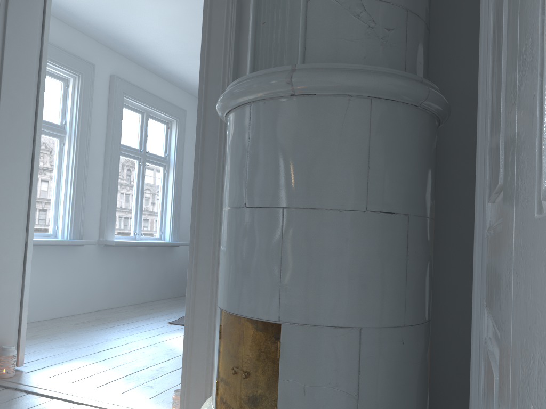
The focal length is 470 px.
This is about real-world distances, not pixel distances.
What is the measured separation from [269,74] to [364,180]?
405mm

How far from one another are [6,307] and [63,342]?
0.96 m

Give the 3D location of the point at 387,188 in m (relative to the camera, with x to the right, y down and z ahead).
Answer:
(0.32, -0.07, 1.30)

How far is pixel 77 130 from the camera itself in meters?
4.60

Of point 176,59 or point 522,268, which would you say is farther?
point 176,59

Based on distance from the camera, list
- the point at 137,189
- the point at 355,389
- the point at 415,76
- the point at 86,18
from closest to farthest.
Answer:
the point at 355,389, the point at 415,76, the point at 86,18, the point at 137,189

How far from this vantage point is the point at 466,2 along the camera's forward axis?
1773mm

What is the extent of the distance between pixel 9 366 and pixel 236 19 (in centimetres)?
222

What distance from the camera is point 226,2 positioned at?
6.87 ft

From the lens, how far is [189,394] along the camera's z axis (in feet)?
6.67

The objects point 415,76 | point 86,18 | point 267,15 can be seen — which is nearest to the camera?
point 415,76

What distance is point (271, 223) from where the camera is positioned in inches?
52.1

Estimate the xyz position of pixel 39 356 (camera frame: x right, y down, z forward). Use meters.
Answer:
(-1.55, 0.95, 3.14)

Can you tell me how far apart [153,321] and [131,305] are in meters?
1.07

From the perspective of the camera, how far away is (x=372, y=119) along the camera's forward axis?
1297mm

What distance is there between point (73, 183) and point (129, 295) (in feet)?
5.11

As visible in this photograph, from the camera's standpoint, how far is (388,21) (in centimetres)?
138

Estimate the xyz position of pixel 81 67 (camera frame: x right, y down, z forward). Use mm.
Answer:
(-1876, -1423, 4626)

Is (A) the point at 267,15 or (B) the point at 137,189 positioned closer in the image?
(A) the point at 267,15

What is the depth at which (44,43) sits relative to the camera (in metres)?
2.91

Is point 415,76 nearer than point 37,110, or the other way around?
point 415,76

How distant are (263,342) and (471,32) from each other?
136 centimetres

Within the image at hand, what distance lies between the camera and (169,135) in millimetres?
6210
